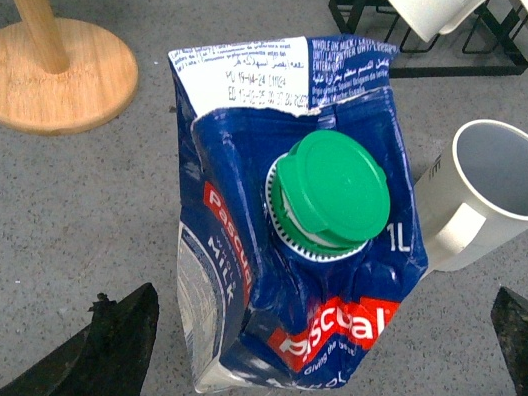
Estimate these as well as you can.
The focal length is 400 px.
Q: Test item: indicate whether the wooden mug tree is located left or right of the gripper.
Options: right | left
A: left
Q: How much left-right adjustment before the fingers are lined up with the small smooth white cup at 495,183?
Options: 15.8 cm left | 15.8 cm right
A: 15.8 cm right
Q: Would the hand remain short of the wooden mug tree following a 46 cm forward move along its axis?
Options: No | Yes
A: No
Q: up/down in my cam frame to face the wooden mug tree
Options: up | down
A: up
